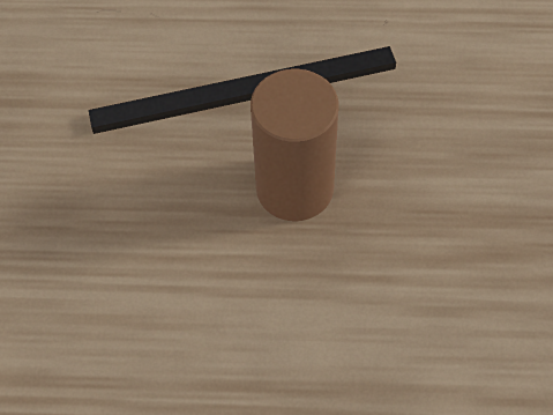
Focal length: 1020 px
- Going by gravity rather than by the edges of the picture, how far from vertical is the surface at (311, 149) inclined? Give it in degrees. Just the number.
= 0
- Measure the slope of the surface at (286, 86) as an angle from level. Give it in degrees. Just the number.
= 0
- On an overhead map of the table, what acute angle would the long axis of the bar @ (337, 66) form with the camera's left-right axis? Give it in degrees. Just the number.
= 14
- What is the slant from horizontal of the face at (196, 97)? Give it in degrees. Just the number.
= 1
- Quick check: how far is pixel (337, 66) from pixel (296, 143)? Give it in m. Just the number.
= 0.08
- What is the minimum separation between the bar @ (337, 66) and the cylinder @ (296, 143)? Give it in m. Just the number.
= 0.03
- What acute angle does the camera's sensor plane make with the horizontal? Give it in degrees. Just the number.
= 29
